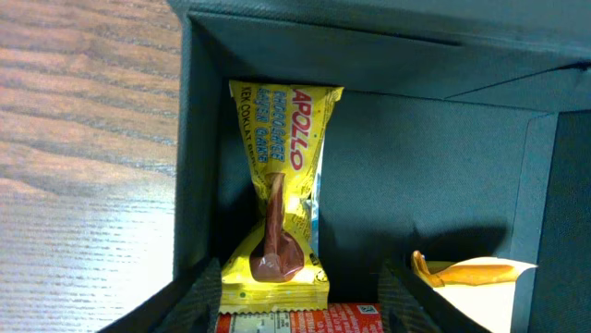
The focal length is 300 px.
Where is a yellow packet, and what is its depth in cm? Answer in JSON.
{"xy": [273, 277], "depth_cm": 12.4}
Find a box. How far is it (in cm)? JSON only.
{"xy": [456, 166], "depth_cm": 17.0}
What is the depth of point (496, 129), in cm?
17.1
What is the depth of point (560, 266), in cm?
16.7
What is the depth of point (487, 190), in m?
0.174
